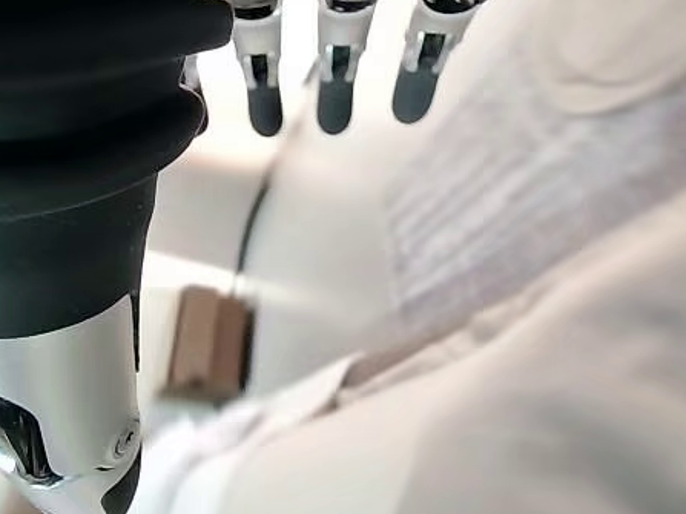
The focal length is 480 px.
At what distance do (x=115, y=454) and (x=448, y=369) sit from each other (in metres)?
0.41

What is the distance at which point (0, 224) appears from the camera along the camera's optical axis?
0.04m

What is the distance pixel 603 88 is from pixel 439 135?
43.5 centimetres

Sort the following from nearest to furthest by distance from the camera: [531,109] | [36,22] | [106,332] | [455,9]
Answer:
[36,22], [106,332], [455,9], [531,109]

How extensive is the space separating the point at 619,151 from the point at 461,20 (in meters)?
0.80

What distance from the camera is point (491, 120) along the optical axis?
1.11 m

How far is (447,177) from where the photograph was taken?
121.4cm

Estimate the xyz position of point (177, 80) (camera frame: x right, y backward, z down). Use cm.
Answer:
(-2.0, -5.6, -2.1)

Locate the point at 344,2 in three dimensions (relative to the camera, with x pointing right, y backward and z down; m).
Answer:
(0.000, -0.119, -0.062)

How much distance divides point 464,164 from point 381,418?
0.82 meters

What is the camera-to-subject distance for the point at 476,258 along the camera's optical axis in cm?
106.4

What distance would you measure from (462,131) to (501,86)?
12.6 centimetres

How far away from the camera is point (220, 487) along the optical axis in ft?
2.38

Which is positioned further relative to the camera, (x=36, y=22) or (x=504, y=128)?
(x=504, y=128)

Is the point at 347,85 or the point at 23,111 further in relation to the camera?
the point at 347,85

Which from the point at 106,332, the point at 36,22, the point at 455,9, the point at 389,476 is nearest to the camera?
the point at 36,22

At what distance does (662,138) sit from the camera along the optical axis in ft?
2.56

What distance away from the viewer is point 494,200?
3.468ft

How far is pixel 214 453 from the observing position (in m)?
0.97

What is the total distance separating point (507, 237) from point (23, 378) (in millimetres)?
1010

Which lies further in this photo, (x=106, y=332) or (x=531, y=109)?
(x=531, y=109)

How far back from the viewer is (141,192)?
5.8cm

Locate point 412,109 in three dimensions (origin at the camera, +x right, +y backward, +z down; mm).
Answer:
(26, -189, -56)
